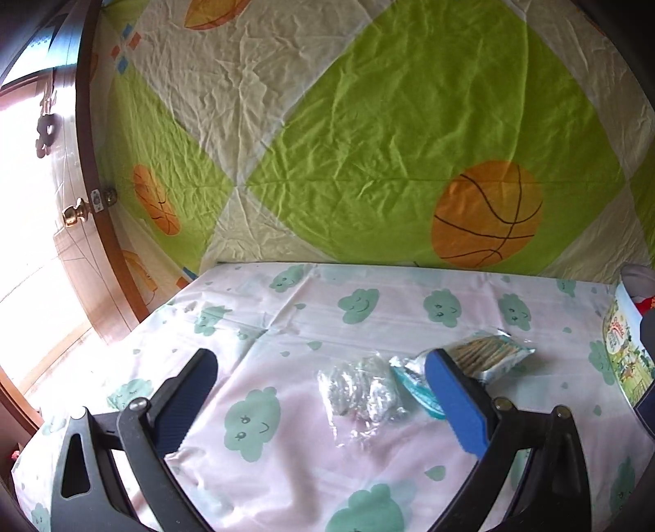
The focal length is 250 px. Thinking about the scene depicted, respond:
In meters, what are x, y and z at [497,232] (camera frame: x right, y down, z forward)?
(0.213, -0.057, 0.242)

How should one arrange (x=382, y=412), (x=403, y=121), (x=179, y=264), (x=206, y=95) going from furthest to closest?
(x=179, y=264) > (x=206, y=95) > (x=403, y=121) > (x=382, y=412)

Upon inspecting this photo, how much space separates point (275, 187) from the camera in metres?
0.300

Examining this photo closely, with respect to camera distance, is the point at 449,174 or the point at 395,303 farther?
the point at 395,303

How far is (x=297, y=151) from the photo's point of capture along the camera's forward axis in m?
0.262

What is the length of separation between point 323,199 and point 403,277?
143mm

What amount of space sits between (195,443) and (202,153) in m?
0.356

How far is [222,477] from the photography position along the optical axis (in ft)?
0.404

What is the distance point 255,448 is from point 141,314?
58.6cm

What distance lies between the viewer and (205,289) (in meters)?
0.369

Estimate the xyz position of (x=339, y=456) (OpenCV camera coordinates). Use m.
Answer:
(0.013, 0.117, 0.135)

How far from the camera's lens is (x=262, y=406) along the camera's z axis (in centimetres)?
17.9

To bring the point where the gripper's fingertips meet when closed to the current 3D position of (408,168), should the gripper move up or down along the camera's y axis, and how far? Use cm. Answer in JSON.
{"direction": "up", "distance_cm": 15.2}

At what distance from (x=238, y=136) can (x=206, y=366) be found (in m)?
0.290

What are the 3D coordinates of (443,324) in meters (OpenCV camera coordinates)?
(0.126, 0.046, 0.233)

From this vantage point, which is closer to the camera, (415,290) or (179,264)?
(415,290)

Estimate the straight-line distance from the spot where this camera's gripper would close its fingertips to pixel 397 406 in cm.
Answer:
7.8

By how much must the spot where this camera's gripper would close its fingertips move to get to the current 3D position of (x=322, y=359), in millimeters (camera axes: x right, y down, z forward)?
(3, 37, 88)

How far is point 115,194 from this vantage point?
46.4cm

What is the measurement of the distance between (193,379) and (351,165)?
9.85 inches

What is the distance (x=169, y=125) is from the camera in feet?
0.947

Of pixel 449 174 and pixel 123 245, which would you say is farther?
pixel 123 245

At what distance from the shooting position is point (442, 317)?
0.242 meters

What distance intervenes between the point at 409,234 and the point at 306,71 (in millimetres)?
227

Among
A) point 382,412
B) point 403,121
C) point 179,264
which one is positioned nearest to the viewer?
point 382,412

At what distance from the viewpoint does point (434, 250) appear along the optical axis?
289mm

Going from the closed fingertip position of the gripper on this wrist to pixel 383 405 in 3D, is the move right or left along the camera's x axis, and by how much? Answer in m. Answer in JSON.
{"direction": "right", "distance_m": 0.044}
